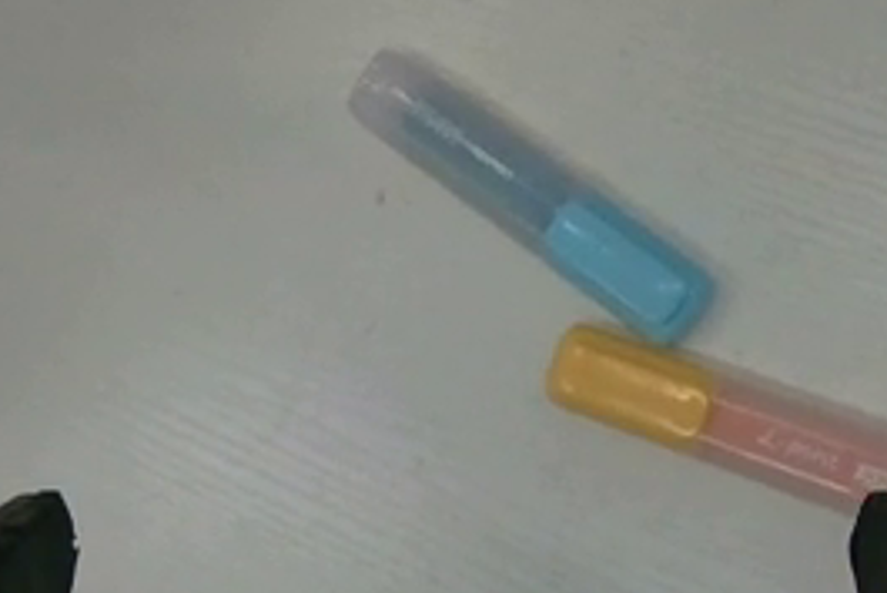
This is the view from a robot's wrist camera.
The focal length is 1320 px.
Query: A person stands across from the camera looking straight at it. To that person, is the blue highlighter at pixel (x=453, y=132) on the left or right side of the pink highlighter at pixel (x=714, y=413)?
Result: Right.
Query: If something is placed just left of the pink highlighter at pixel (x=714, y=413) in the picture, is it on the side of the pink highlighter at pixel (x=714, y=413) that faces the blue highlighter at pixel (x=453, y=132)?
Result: Yes.
